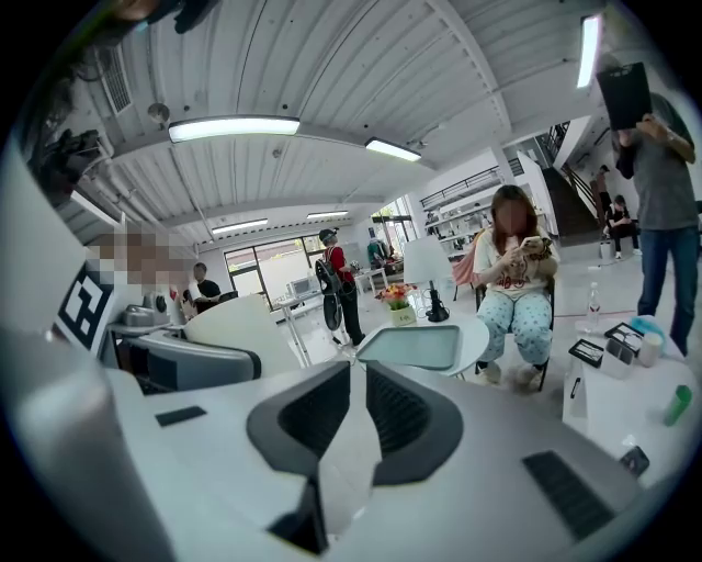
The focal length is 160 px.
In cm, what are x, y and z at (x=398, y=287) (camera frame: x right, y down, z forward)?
(20.2, 4.4, 75.9)

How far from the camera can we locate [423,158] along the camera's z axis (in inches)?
117.51

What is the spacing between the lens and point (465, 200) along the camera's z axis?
9.941 feet

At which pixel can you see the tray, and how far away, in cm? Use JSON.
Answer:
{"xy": [420, 346], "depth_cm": 51.4}

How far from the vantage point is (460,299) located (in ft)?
7.83

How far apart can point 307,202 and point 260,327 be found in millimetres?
3915

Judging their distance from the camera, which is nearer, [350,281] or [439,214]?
[350,281]

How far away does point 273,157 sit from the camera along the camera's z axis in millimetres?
1955

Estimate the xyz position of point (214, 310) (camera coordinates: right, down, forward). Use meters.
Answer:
(-0.106, 0.024, 0.101)

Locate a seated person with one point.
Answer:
[514,281]

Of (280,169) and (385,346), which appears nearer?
(385,346)

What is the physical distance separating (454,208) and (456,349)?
3784 millimetres

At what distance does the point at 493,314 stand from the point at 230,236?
5.50 m

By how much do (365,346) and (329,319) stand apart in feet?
4.35

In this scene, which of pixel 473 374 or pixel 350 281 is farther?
pixel 350 281

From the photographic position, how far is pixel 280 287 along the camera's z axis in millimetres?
4564

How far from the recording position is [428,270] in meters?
0.59

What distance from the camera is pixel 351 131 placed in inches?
74.47

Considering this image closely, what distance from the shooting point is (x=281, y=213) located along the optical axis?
3770mm
